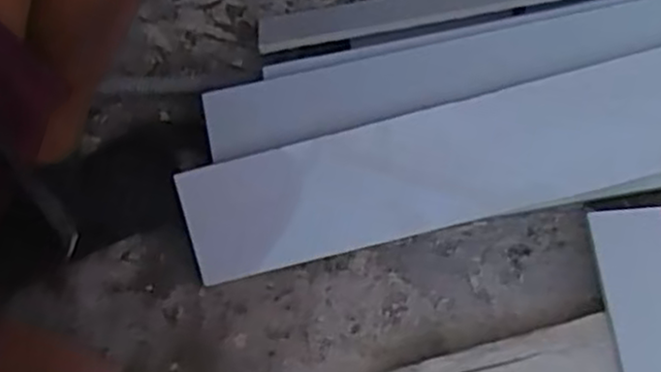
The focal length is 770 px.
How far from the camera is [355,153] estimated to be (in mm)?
604

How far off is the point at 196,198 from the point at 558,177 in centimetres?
28.7

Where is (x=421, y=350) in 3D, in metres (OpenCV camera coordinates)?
(0.070, 0.126, 0.585)

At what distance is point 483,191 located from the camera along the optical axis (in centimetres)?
60.7

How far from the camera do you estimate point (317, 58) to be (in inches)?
25.23

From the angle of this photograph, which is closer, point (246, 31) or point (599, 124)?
point (599, 124)

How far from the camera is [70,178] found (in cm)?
60.1

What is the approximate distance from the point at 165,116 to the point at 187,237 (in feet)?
0.415

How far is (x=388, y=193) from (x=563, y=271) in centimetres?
15.4

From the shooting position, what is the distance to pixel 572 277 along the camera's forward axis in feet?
1.986

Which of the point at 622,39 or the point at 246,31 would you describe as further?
the point at 246,31

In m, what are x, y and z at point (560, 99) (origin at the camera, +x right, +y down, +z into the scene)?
(0.181, -0.068, 0.596)

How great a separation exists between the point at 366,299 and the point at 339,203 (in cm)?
7.9

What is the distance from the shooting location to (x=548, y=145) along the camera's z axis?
1.961ft

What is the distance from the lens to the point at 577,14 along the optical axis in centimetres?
62.3

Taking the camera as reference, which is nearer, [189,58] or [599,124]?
[599,124]

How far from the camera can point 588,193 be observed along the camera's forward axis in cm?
60.4

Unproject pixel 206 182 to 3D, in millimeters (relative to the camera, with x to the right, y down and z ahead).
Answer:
(-96, -3, 607)

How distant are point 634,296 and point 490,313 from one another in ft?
0.349

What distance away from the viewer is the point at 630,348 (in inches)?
21.47

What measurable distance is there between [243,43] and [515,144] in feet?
0.857
